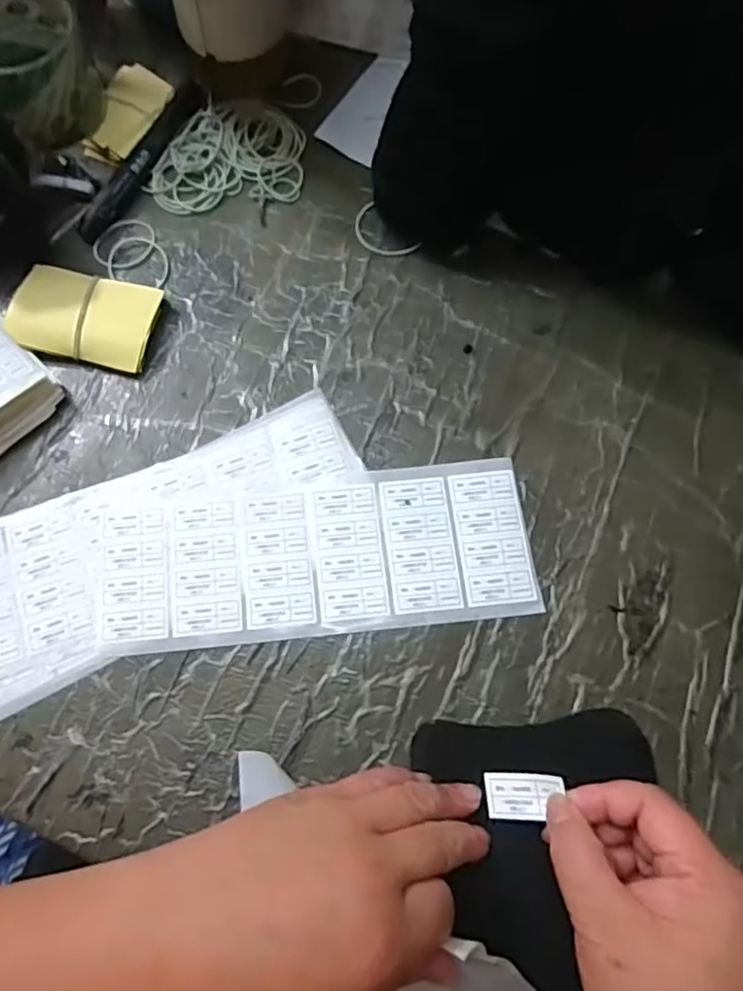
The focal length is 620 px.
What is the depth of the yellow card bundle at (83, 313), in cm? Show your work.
Edge pixels: (10, 299), (151, 334)
Physical size across the line of sight ≈ 9.7 cm
Size in the image = √((151 − 10)² + (334 − 299)²) = 145 px
Depth = focal length × physical size / size in the image = 620 × 9.7 / 145 = 41.5 cm
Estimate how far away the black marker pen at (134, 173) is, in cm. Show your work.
Edge pixels: (199, 85), (83, 240)
Physical size across the line of sight ≈ 14.0 cm
Size in the image = √((199 − 83)² + (240 − 85)²) = 194 px
Depth = focal length × physical size / size in the image = 620 × 14.0 / 194 = 44.7 cm
